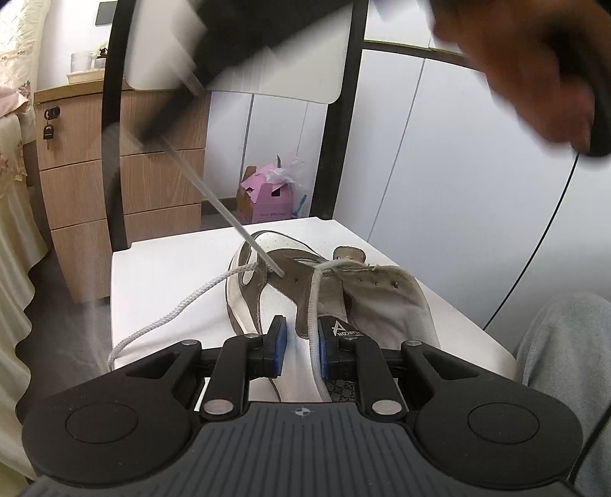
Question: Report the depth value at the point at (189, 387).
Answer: Maybe 7.6 centimetres.

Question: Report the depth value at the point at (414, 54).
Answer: Maybe 47.2 centimetres.

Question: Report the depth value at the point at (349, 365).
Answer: Maybe 9.4 centimetres.

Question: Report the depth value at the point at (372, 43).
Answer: Maybe 54.1 centimetres.

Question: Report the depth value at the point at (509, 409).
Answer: Maybe 4.9 centimetres.

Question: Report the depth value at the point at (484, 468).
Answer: Maybe 3.5 centimetres.

